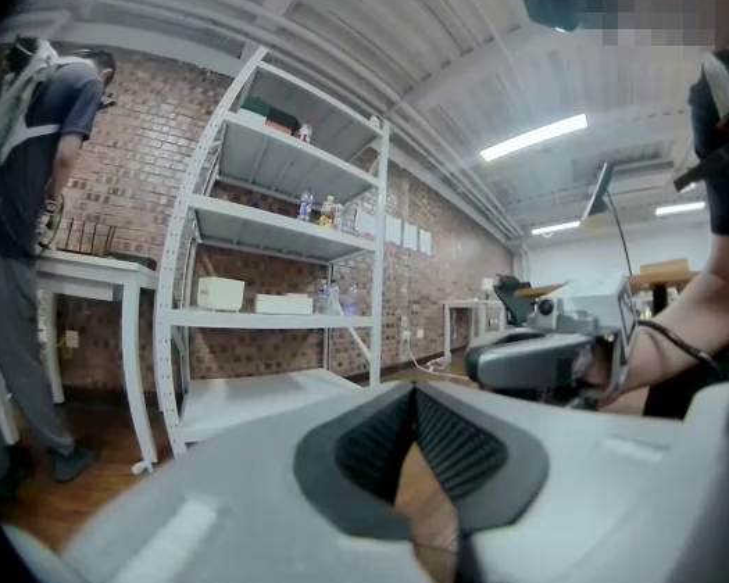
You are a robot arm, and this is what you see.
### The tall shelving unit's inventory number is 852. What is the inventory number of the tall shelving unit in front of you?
852

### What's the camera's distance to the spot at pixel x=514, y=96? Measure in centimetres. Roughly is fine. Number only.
132

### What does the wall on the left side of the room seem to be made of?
It seems to be made of bricks.

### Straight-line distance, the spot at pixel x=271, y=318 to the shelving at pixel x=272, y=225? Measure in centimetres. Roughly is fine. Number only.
38

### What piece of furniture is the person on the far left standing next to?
A white table.

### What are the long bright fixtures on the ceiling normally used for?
They are normally used for lighting up the room.

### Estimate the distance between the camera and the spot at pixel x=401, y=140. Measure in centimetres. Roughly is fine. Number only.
208

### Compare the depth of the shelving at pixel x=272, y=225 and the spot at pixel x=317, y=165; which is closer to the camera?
shelving at pixel x=272, y=225

